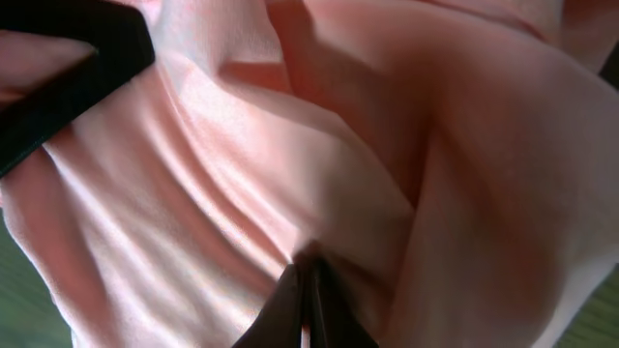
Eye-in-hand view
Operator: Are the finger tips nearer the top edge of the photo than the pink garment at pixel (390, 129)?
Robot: No.
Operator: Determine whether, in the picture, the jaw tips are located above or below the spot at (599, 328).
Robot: In the picture, the jaw tips are above the spot at (599, 328).
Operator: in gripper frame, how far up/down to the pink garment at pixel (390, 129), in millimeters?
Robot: Move 43 millimeters up.
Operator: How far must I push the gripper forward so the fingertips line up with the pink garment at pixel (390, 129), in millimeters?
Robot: 23 millimeters ahead.
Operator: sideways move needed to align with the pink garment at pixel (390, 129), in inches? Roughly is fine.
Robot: My estimate is 1 inch right.
